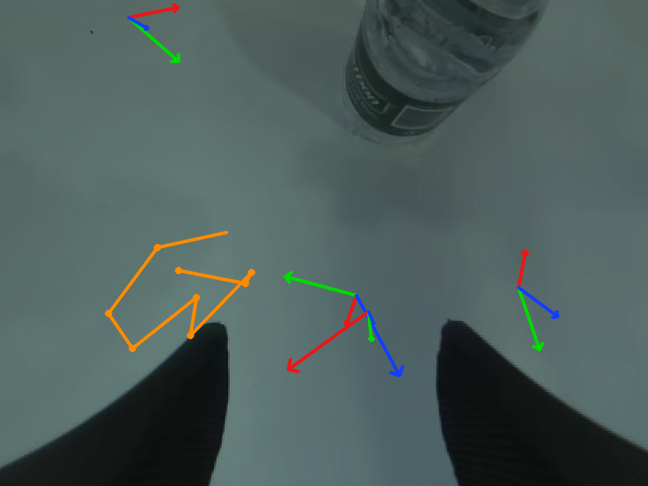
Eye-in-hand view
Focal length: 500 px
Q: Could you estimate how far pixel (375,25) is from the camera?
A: It's 179 millimetres away.
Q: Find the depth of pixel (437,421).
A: Maybe 266 millimetres.
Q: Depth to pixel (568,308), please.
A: Around 277 millimetres.
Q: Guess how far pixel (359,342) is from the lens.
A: Its depth is about 266 millimetres.
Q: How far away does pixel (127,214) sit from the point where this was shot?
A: I'd estimate 262 millimetres.
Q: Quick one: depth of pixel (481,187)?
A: Roughly 278 millimetres.
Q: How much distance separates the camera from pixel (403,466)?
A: 263 millimetres from the camera.
